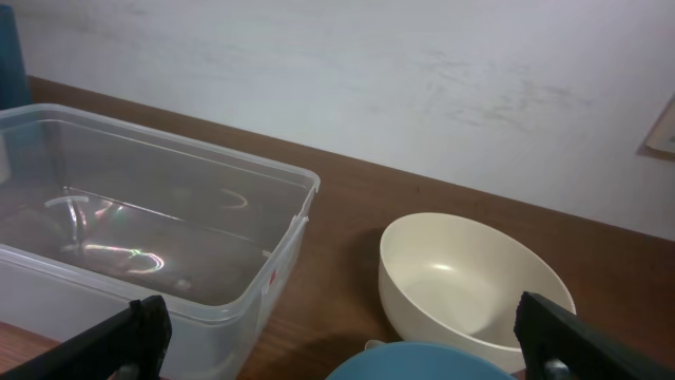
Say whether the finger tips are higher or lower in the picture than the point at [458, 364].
higher

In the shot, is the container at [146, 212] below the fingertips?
no

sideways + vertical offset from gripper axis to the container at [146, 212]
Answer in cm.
21.9 cm to the left, then 11.7 cm down

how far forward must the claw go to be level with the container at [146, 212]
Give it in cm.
27.3 cm

